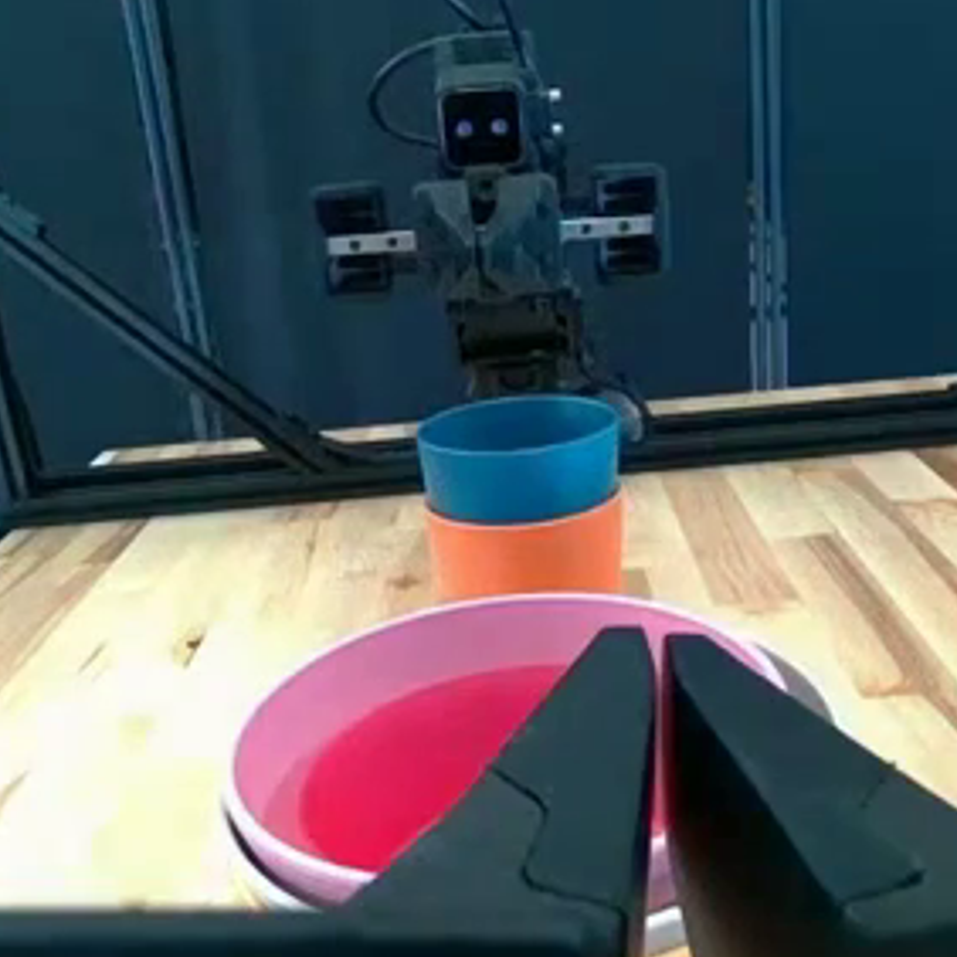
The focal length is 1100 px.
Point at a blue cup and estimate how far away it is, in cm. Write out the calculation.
Pixel: (541, 463)
Edge pixels: (422, 458), (615, 458)
Size in the image = 615 - 422 = 193 px
True size ≈ 7.0 cm
Depth = focal length * true size / size in the image = 1100 * 7.0 / 193 = 39.9 cm
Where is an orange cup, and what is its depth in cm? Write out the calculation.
Pixel: (497, 561)
Edge pixels: (433, 551), (623, 542)
Size in the image = sqrt((623 - 433)^2 + (551 - 542)^2) = 190 px
True size ≈ 7.1 cm
Depth = focal length * true size / size in the image = 1100 * 7.1 / 190 = 41.1 cm
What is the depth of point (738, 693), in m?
0.09
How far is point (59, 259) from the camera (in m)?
0.69
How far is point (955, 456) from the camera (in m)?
0.74
